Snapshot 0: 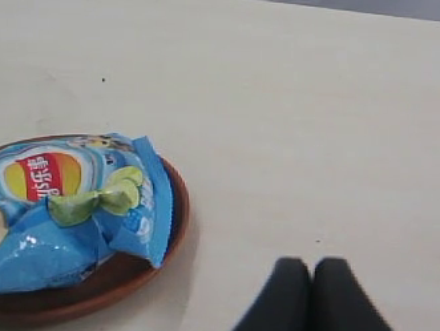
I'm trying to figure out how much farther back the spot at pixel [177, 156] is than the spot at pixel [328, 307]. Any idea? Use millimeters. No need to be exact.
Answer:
363 millimetres.
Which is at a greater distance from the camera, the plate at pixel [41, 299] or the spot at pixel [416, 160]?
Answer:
The spot at pixel [416, 160].
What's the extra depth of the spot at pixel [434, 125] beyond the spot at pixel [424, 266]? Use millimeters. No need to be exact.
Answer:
119 millimetres.
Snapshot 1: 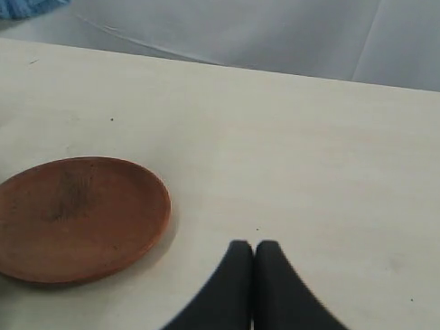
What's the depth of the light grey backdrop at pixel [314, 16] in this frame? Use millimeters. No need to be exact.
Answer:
840 millimetres.
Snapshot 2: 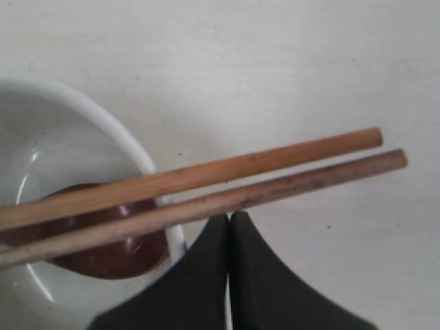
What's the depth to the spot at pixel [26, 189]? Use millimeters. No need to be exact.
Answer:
163 millimetres.
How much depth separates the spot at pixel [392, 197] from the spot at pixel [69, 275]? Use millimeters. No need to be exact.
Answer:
22 millimetres.
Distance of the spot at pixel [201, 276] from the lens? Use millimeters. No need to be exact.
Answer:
75 millimetres.
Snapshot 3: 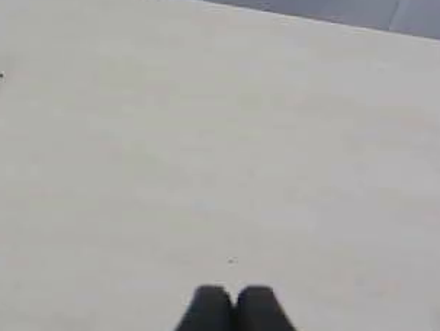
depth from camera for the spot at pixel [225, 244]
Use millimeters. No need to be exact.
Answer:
401 millimetres.
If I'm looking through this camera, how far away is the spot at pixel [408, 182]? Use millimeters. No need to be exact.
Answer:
470 millimetres.
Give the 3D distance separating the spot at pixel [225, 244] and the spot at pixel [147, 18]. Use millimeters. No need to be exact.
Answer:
306 millimetres.
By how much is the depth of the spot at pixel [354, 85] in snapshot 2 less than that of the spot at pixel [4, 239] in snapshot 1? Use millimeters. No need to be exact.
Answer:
215 millimetres.
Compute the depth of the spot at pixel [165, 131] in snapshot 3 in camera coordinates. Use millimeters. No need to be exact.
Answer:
490 millimetres.
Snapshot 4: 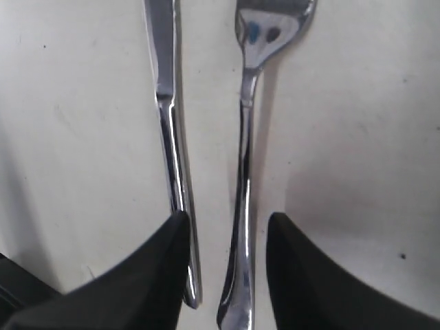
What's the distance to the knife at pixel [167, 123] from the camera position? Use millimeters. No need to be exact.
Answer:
153 millimetres.
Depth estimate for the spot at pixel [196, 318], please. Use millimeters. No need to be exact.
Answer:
194 millimetres.
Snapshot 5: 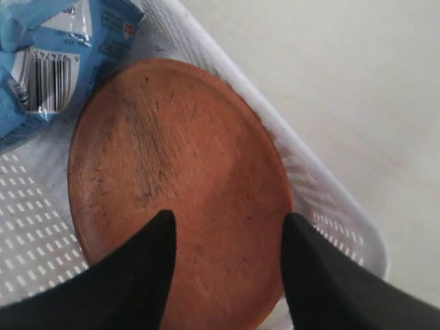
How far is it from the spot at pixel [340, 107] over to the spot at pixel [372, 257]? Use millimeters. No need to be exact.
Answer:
95 millimetres.
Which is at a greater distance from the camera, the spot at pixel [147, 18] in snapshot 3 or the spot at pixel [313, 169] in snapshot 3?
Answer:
The spot at pixel [147, 18] in snapshot 3.
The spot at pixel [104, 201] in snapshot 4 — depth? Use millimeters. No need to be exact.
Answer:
215 millimetres.
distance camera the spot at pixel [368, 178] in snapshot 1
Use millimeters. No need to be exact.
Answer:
460 millimetres.
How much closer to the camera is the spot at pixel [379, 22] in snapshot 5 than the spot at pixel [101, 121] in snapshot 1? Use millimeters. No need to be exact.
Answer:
311 millimetres.
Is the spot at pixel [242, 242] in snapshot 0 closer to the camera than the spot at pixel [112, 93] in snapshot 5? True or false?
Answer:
False.
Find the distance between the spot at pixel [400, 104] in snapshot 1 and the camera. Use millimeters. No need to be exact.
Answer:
607 millimetres.
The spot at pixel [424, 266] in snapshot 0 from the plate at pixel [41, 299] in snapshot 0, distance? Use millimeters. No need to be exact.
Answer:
209 millimetres.
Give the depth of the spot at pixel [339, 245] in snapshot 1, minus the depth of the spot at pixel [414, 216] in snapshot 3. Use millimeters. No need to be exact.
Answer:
-62 millimetres.
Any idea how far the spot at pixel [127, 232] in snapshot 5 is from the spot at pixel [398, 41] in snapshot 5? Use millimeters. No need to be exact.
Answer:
203 millimetres.
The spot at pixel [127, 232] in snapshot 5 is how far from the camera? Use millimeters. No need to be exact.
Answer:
193 millimetres.
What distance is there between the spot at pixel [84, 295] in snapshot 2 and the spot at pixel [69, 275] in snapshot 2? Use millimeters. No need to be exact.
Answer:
11 millimetres.
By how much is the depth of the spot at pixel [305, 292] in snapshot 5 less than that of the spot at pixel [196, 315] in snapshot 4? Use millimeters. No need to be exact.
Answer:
103 millimetres.
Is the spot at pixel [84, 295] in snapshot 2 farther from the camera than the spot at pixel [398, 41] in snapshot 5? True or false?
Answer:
False.
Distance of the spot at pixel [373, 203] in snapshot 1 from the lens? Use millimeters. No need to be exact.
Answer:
427 millimetres.
